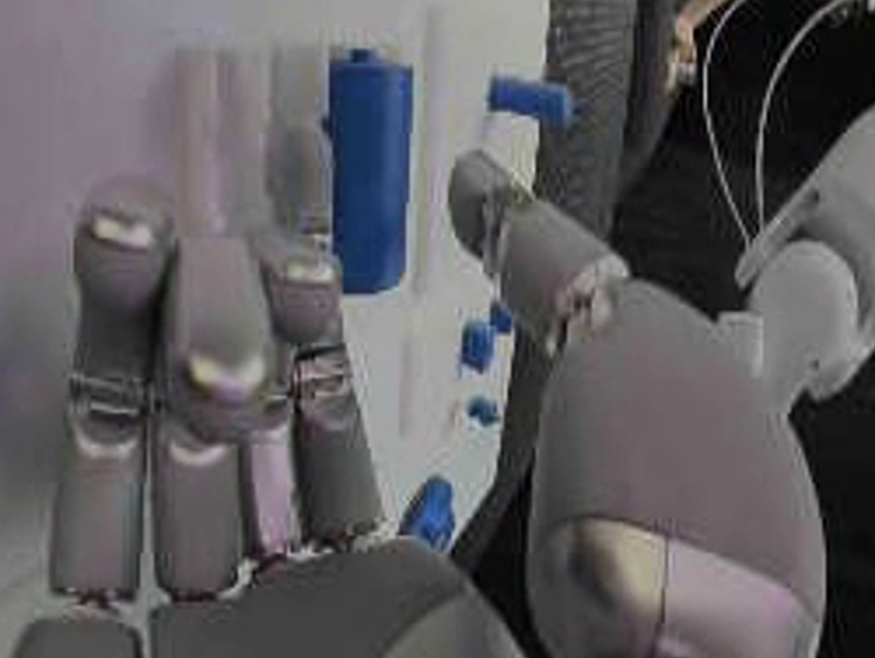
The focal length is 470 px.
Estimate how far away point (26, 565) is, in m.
0.10
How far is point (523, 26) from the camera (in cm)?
26.2
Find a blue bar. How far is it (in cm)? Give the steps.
Location: (369, 166)
Opposite edges: (334, 173), (411, 173)
Size in pixels = 411 - 334 = 77 px
True size: about 2.4 cm
Depth = focal length * true size / size in pixels = 470 * 2.4 / 77 = 14.6 cm
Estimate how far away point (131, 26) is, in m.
0.10
